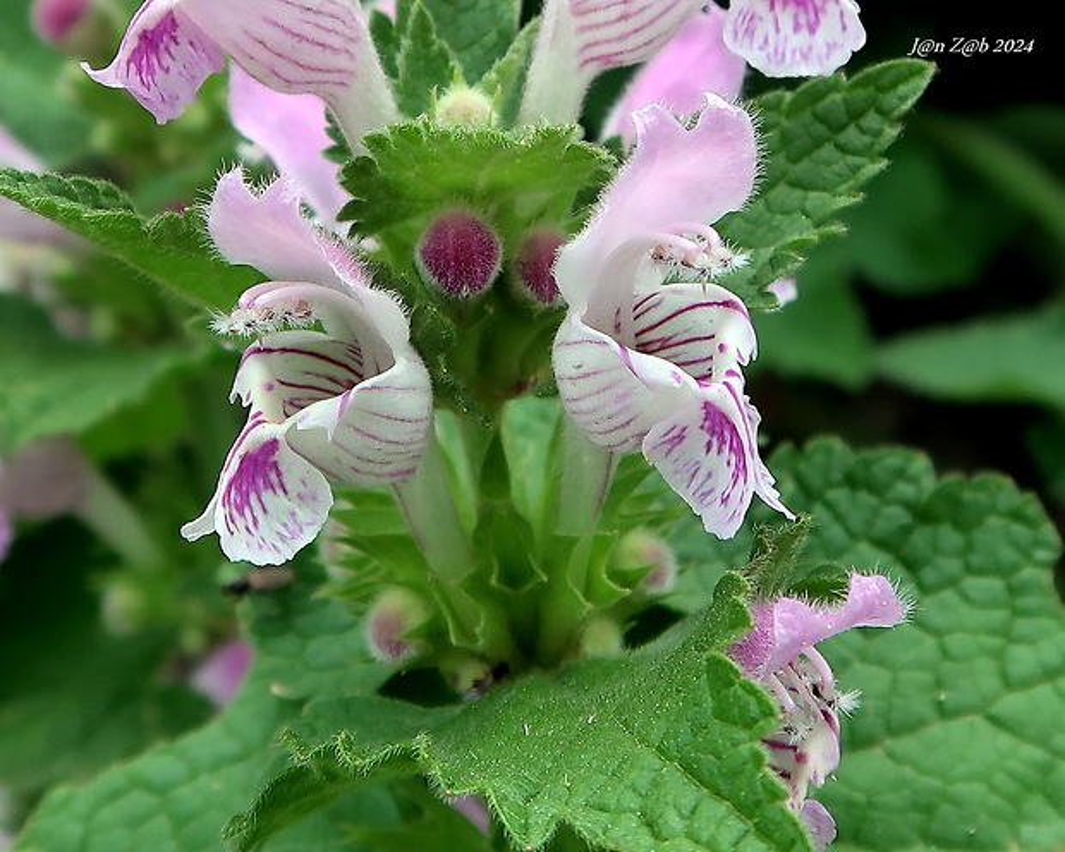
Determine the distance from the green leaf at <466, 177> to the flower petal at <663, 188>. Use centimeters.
1 cm.

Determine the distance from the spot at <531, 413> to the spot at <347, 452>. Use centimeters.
4 cm.

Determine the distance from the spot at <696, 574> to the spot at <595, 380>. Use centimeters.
3 cm.

